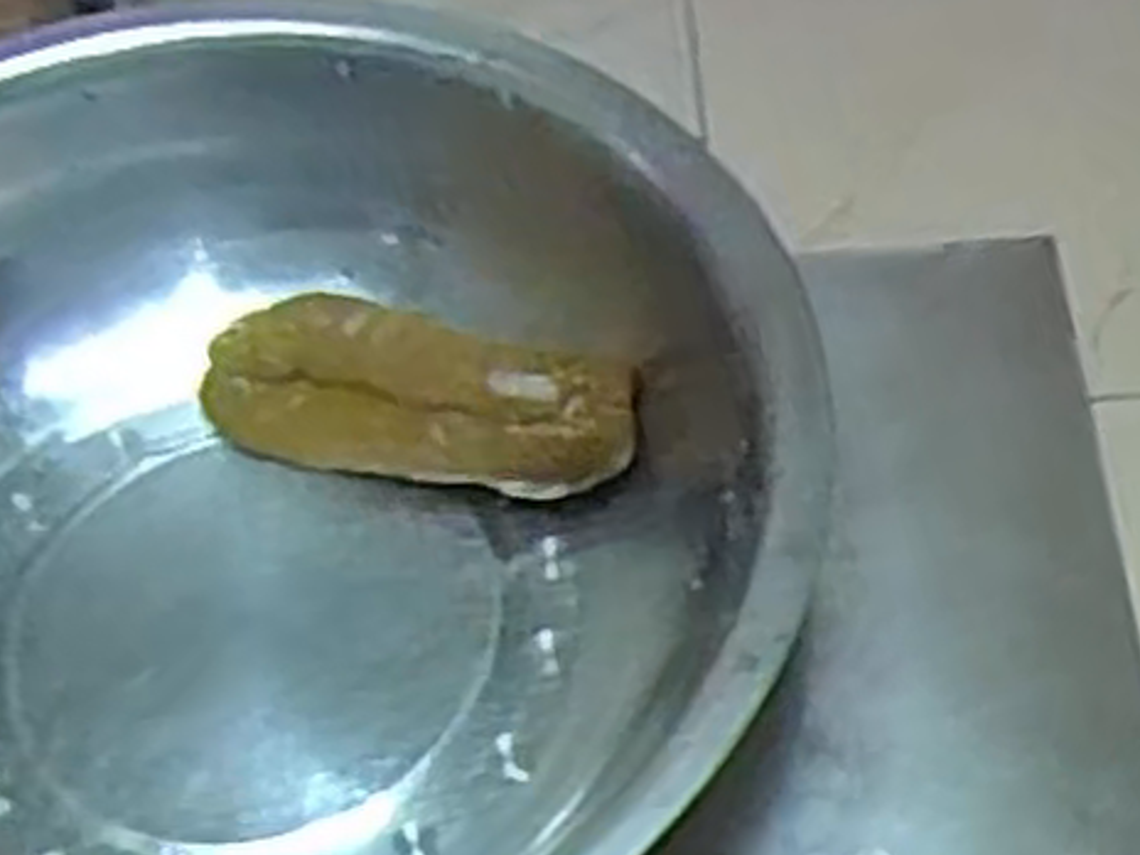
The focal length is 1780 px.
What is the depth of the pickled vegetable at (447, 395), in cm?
53.8
